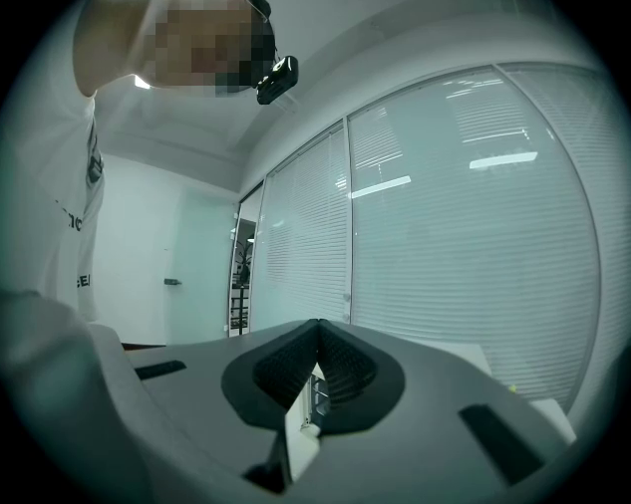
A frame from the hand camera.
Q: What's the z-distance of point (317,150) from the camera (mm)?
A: 1037 mm.
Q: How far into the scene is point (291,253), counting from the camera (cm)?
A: 103.9 cm.
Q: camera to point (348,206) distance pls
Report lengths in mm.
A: 746 mm.
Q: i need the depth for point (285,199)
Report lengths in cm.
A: 121.8 cm.
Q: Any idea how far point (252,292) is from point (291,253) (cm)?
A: 67.6 cm.
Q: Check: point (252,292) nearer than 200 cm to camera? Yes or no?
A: Yes.
